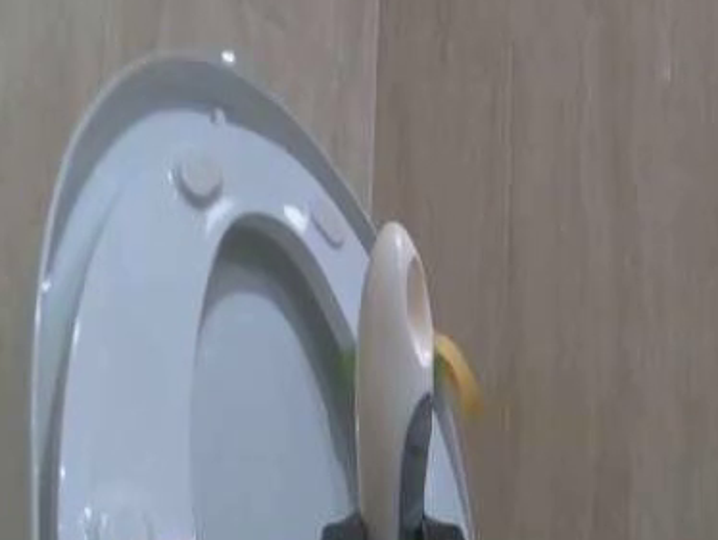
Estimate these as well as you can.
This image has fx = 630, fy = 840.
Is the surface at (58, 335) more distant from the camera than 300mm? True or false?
True
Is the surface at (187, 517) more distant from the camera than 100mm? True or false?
True
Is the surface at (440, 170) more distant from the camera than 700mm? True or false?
True
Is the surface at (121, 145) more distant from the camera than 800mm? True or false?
False
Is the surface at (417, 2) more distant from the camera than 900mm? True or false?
True
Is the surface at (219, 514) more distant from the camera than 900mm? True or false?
False
